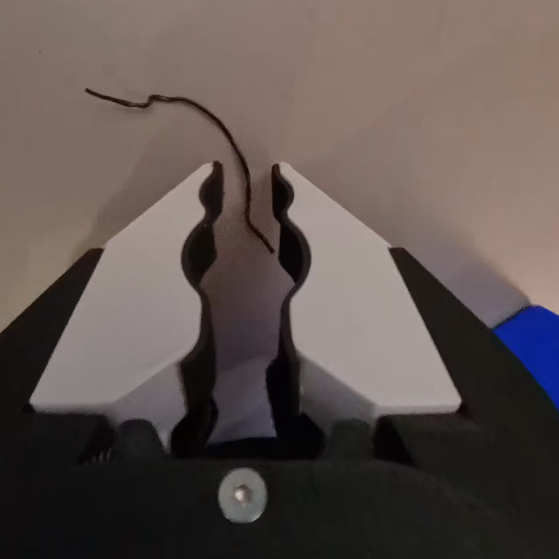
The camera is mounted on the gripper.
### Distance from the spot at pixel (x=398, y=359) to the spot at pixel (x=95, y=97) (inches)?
4.8 inches or so.

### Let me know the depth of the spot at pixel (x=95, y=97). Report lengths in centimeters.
I'd say 12.7 centimeters.

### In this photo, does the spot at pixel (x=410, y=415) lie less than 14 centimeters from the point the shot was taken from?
Yes

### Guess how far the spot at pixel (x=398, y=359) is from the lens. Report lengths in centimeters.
It's about 7.5 centimeters away.

